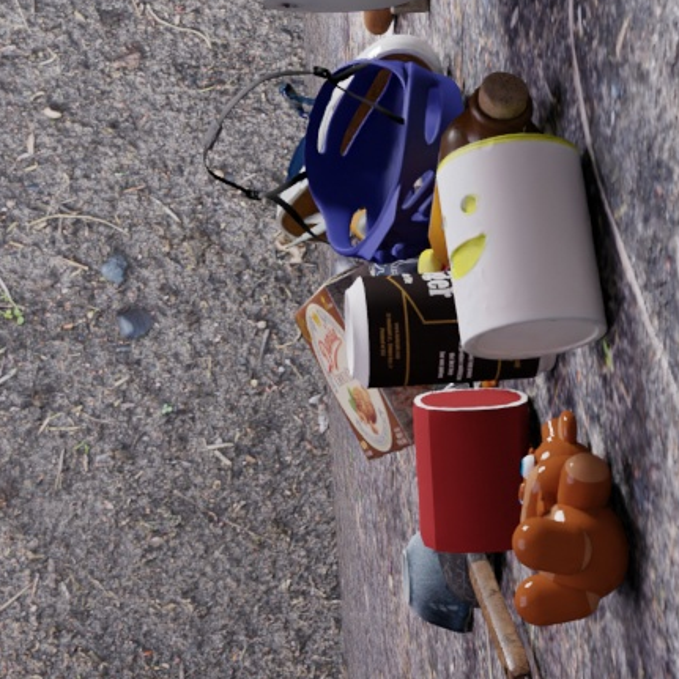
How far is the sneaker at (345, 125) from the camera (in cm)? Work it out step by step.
Opposite edges: (383, 32), (383, 258)
Real span across the line of sight: about 21.7 cm
Span in pixels = 258 - 32 = 226 px
Focal length: about 1450 px
Distance from the camera = focal length * real span / span in pixels = 1450 * 21.7 / 226 = 139.2 cm
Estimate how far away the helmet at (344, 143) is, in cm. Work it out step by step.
Opposite edges: (204, 150), (441, 150)
Real span across the line of sight: about 19.0 cm
Span in pixels = 441 - 204 = 237 px
Distance from the camera = focal length * real span / span in pixels = 1450 * 19.0 / 237 = 116.2 cm
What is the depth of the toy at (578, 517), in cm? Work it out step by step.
Opposite edges: (567, 410), (573, 621)
Real span across the line of sight: about 11.5 cm
Span in pixels = sqrt((573 - 567)^2 + (621 - 410)^2) = 211 px
Distance from the camera = focal length * real span / span in pixels = 1450 * 11.5 / 211 = 79.0 cm
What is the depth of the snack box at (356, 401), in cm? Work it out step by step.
Opposite edges: (330, 280), (405, 448)
Real span across the line of sight: about 15.3 cm
Span in pixels = sqrt((405 - 330)^2 + (448 - 280)^2) = 184 px
Distance from the camera = focal length * real span / span in pixels = 1450 * 15.3 / 184 = 120.6 cm
